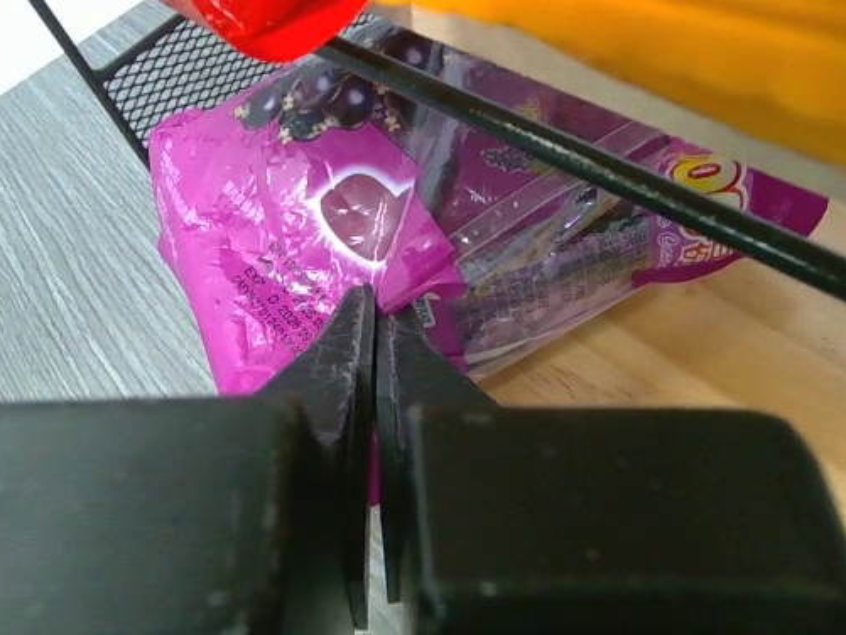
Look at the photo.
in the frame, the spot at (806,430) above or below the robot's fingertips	Below
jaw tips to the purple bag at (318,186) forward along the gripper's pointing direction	3 cm
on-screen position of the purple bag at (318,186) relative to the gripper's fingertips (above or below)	Above
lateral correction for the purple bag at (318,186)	Left
